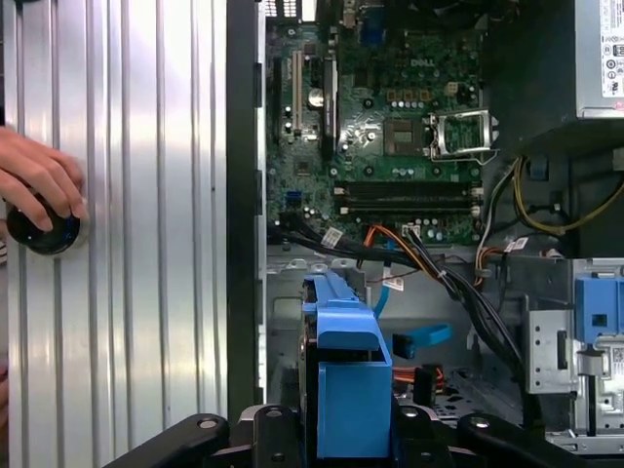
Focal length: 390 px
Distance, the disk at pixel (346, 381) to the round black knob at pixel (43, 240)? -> 40.0 centimetres
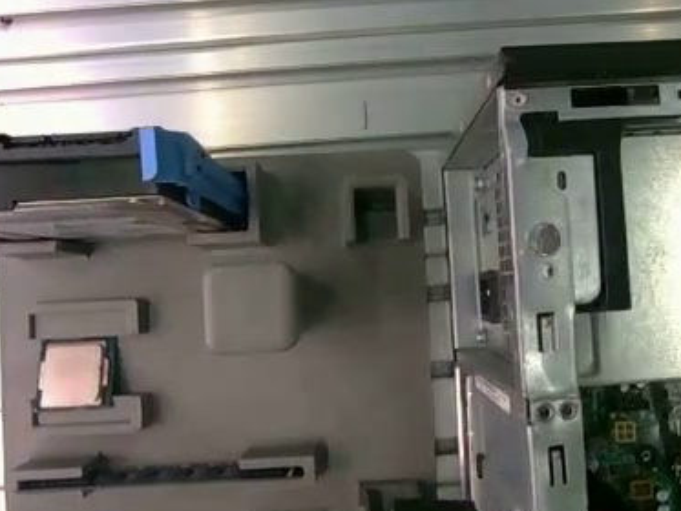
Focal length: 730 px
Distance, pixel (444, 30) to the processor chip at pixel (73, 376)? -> 25.9 centimetres
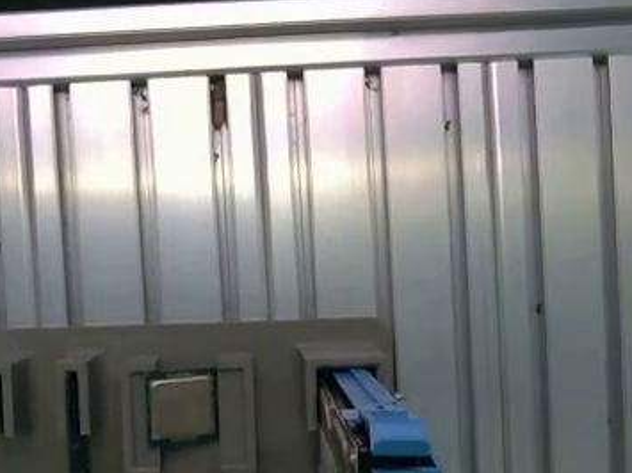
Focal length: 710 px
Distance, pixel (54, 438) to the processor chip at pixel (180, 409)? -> 6.7 centimetres
